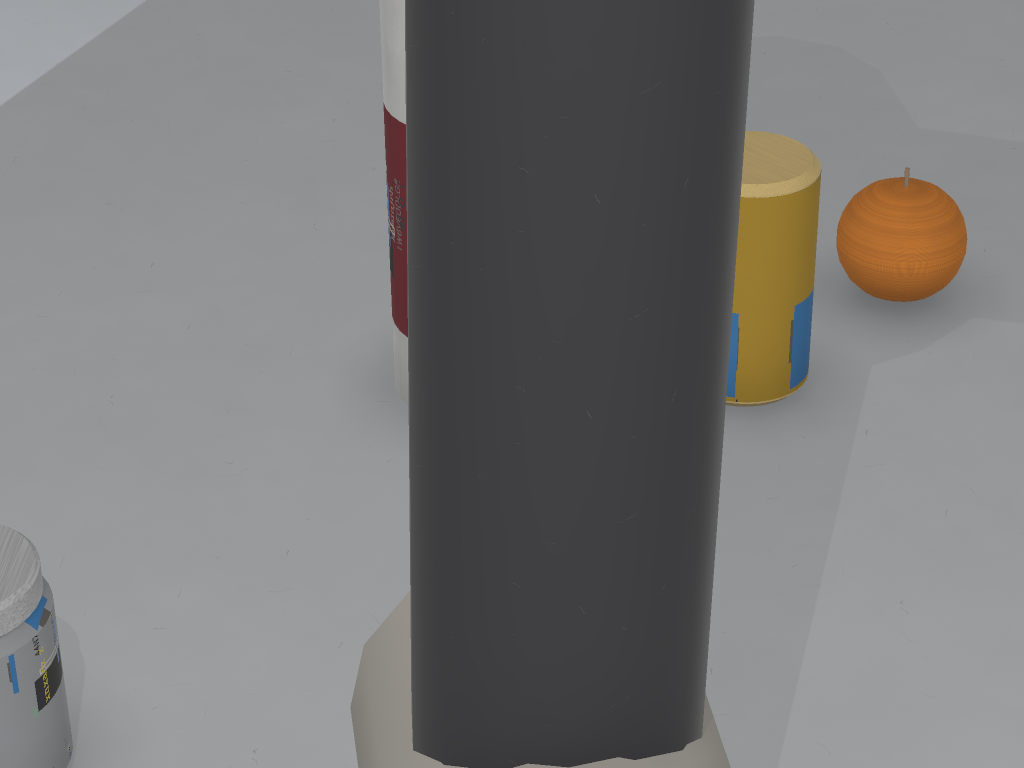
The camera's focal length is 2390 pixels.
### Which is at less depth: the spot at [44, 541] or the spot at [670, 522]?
the spot at [670, 522]

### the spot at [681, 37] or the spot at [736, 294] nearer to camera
the spot at [681, 37]

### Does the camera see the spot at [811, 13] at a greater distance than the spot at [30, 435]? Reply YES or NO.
YES

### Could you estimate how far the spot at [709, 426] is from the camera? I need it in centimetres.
around 58 cm

